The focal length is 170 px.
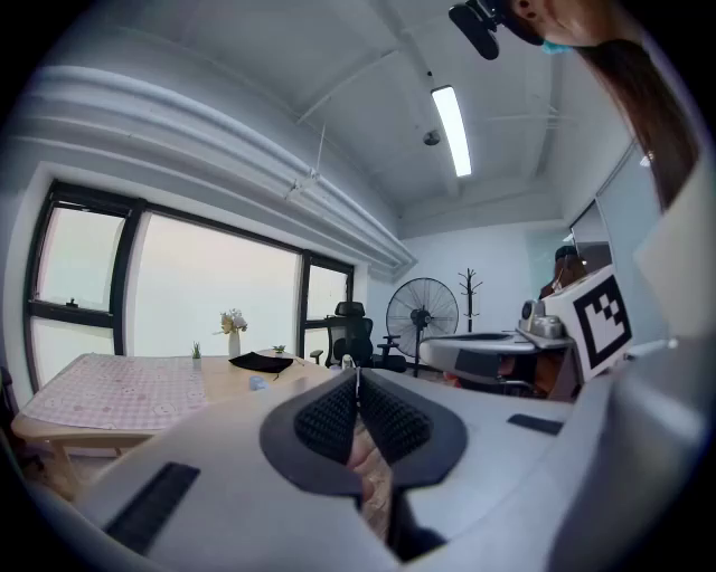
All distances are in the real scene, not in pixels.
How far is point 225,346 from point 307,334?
0.956 metres

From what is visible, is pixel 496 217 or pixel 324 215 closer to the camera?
pixel 324 215

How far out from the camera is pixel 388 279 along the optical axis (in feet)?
10.647

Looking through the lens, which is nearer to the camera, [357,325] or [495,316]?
[357,325]

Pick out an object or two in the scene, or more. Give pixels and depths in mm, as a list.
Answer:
- fan (421,320): 1591 mm

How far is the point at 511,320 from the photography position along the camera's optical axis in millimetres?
2078

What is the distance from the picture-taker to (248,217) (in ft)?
3.878

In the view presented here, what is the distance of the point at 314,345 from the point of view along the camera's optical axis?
2.112 m

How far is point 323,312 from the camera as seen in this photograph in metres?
2.267

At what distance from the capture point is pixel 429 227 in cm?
307.4

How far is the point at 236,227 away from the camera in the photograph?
1.327 m

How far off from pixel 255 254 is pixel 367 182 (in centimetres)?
212.5

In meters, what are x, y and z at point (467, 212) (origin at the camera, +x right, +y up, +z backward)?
(2.024, 1.368, -2.669)

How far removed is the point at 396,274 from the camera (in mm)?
3338

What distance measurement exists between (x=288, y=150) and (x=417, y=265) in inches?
107.49

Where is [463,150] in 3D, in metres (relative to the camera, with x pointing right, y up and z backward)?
(1.175, 1.518, -1.387)

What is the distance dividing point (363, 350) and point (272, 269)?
4.396 ft

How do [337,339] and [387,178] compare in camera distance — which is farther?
[387,178]
